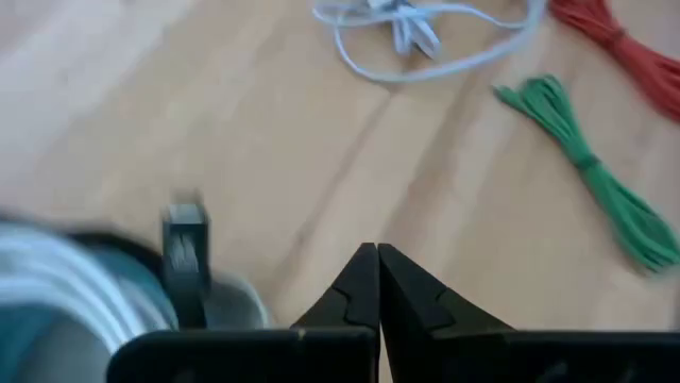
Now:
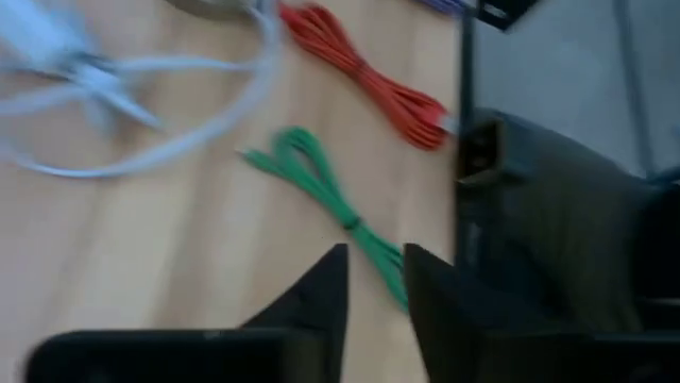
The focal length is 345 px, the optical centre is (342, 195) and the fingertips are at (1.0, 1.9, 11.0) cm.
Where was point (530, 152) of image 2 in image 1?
out of view
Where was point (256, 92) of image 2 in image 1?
[515, 43]
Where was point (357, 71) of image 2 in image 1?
[615, 40]
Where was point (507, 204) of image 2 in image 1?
out of view
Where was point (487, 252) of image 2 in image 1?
out of view
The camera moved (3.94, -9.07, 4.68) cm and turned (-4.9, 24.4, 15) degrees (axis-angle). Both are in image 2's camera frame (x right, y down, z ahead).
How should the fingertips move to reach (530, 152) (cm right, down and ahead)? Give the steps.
Same point in image 1: out of view, so can't triangulate
Estimated depth ≈ 24.5 cm
Right of the camera ≈ 13.5 cm
Down from the camera ≈ -3.0 cm
From the fingertips = (right, down, depth) − fingertips = (13.5, -3.0, 24.5) − (1.0, 1.9, 11.0) = (12.5, -4.9, 13.5) cm
Between the fingers? no
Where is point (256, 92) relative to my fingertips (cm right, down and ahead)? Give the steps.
Same point in image 1: (515, 43)
Lens distortion: small
With the camera's turn undone = (515, 43) rotated by (4.9, -24.4, -15) degrees = (315, 2)
Parallax in y = 2 − 92 = -90 px
Pixels from centre = 2 − 195 = -193 px
Depth = (focal length × move down − pixels from centre × move ahead) ÷ parallax = (345 × (-9.07) − (-193) × 4.68) ÷ (-90) = (-3129.15 − (-903.24)) ÷ (-90) = -2225.91 ÷ (-90) = 24.7 cm
Right of the camera = (x − centre x) × depth ÷ focal length = (256 − 342) × 24.7 ÷ 345 = -6.2 cm
Down from the camera = (y − centre y) × depth ÷ focal length = (92 − 195) × 24.7 ÷ 345 = -7.4 cm
From the fingertips = (right, down, depth) − fingertips = (-6.2, -7.4, 24.7) − (1.0, 1.9, 11.0) = (-7.2, -9.3, 13.7) cm
Between the fingers? no
